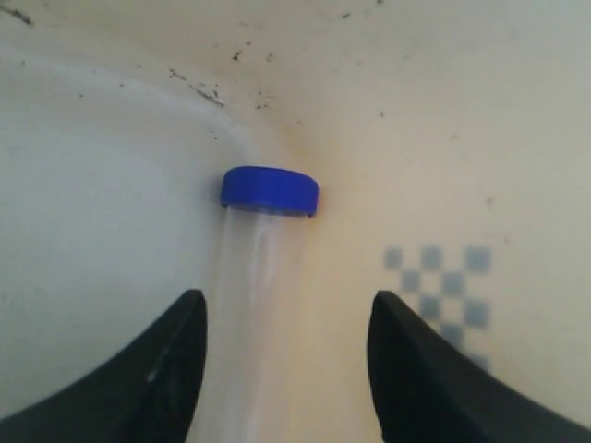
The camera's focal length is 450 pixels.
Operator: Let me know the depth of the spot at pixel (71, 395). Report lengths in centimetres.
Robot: Approximately 7.0cm.
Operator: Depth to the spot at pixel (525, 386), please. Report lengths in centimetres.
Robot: Approximately 12.1cm.
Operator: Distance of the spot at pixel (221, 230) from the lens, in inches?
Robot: Approximately 6.1in.
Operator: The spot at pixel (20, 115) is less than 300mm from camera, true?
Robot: Yes.
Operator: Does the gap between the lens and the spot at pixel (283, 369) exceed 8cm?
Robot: Yes.
